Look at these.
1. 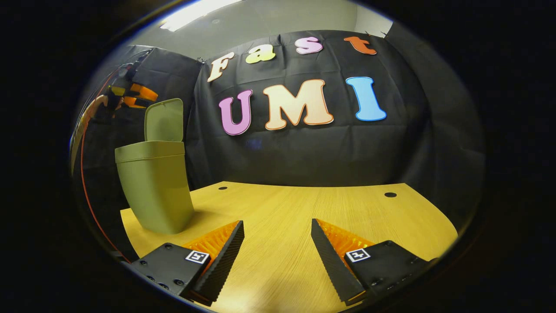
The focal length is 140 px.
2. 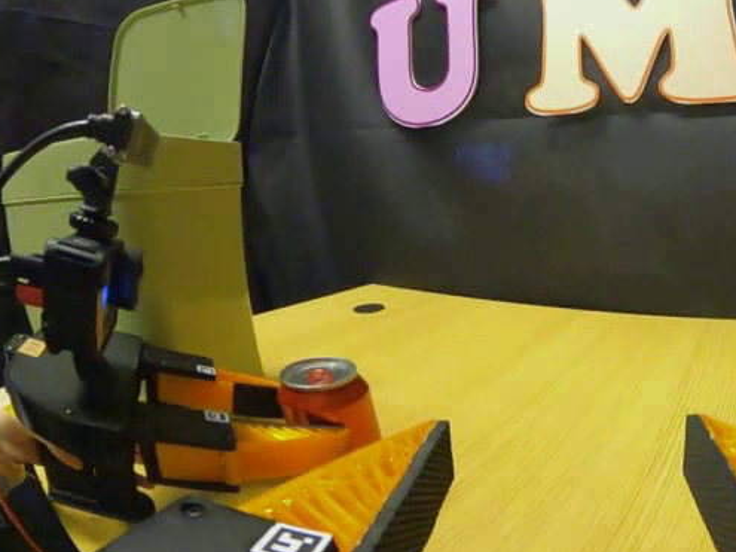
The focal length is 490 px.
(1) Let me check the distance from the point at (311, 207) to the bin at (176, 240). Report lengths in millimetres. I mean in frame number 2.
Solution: 884 millimeters.
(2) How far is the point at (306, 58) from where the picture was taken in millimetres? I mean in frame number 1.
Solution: 601 millimeters.
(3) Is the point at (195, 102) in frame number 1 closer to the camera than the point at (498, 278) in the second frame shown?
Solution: No.
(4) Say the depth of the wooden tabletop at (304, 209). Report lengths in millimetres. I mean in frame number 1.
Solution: 459 millimeters.
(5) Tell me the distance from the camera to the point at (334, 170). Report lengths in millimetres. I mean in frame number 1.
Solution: 662 millimeters.
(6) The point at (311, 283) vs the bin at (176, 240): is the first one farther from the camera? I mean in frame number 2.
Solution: Yes.
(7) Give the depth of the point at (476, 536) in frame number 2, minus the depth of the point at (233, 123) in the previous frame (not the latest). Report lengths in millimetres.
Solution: -617 millimeters.
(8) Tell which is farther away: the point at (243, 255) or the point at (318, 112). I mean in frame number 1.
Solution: The point at (318, 112).
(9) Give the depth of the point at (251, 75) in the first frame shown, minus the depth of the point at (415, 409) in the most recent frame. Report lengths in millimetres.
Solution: 290 millimeters.
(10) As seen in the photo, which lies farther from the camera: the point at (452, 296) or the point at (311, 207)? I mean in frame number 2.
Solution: The point at (311, 207).
